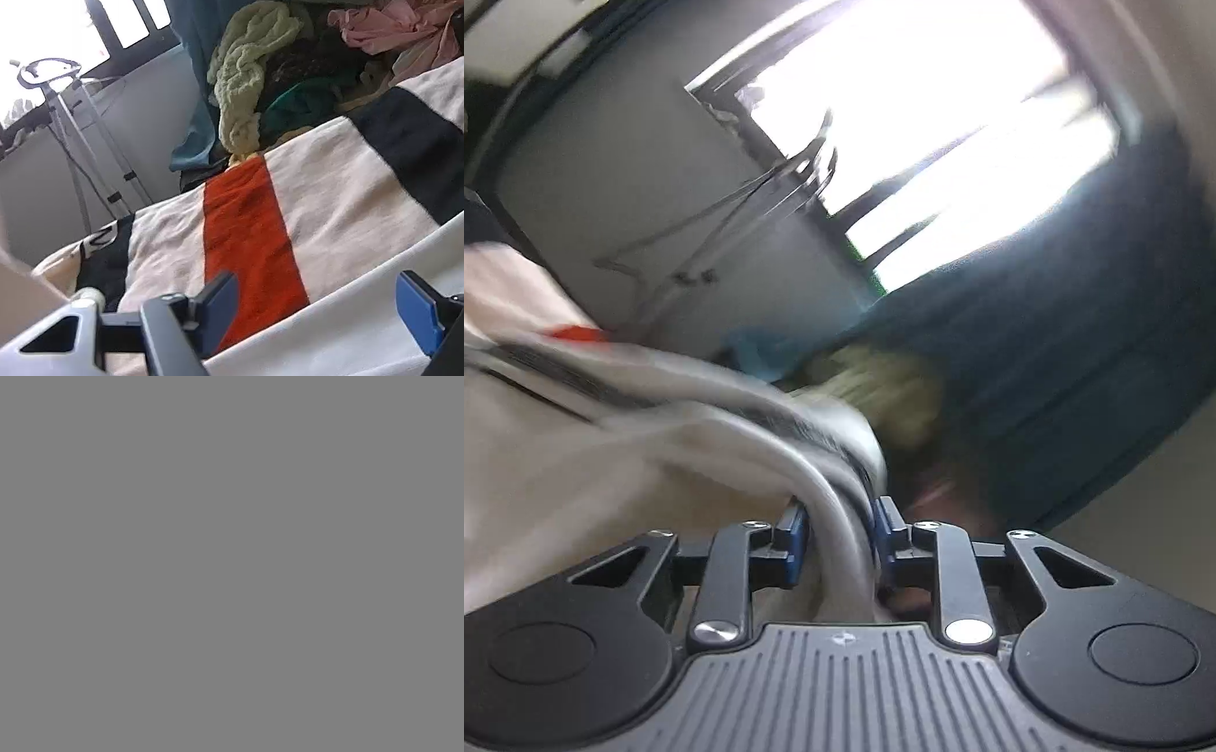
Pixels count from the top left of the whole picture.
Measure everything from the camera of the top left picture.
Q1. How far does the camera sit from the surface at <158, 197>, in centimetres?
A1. 166.2 centimetres

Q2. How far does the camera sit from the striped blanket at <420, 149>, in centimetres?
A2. 38.9 centimetres

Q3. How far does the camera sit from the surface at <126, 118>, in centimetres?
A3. 161.5 centimetres

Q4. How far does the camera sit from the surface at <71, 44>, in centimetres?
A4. 167.5 centimetres

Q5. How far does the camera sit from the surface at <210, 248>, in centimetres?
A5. 44.1 centimetres

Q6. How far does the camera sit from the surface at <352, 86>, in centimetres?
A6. 115.1 centimetres

